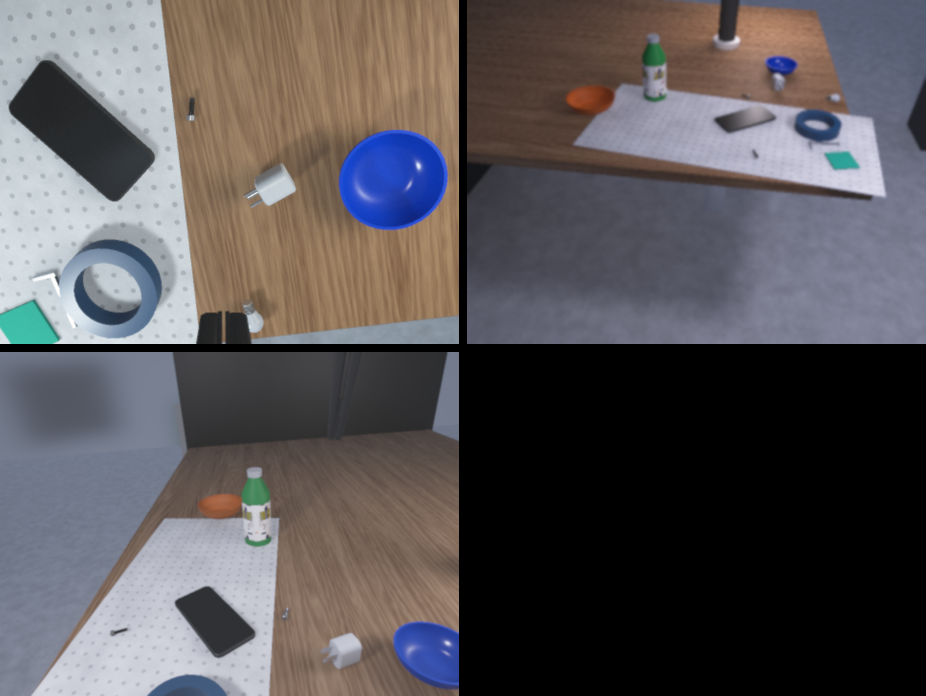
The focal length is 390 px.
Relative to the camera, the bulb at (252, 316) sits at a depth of 42.6 centimeters.
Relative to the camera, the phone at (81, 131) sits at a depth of 39.6 centimeters.
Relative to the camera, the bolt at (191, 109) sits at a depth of 38.5 centimeters.
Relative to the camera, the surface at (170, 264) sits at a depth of 43.6 centimeters.
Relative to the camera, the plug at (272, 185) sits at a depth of 36.7 centimeters.
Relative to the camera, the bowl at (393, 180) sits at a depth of 39.2 centimeters.
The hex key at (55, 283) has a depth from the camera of 44.6 centimeters.
